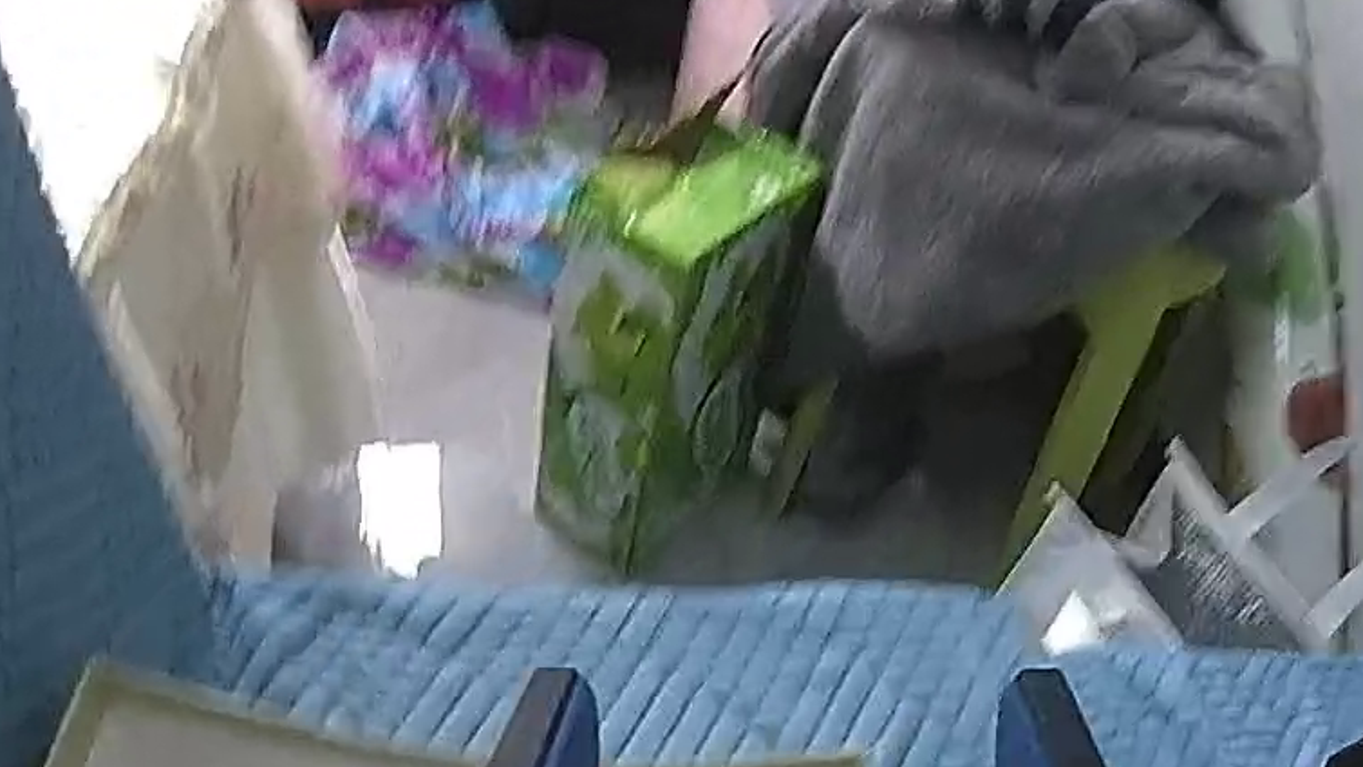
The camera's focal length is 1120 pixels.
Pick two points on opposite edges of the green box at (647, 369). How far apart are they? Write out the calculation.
Physical size ≈ 37.3 cm
Edge pixels: (598, 554), (714, 125)
Apparent size = √((714 − 598)² + (554 − 125)²) = 444 px
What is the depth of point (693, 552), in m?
0.99
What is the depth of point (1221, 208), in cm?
67.2
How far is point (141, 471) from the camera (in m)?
0.35
